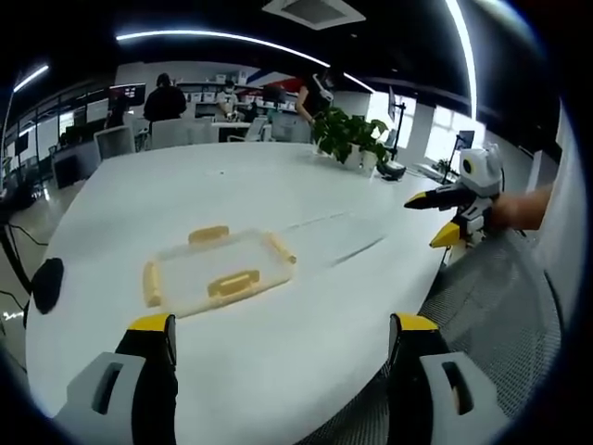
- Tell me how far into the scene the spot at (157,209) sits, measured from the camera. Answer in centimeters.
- 33.2 centimeters
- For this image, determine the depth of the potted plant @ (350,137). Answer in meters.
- 0.785 meters
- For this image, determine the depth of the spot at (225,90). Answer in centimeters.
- 445.6 centimeters
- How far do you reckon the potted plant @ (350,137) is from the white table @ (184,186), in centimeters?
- 69.6 centimeters
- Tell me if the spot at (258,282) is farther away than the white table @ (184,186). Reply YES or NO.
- NO
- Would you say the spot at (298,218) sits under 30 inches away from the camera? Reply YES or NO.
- YES
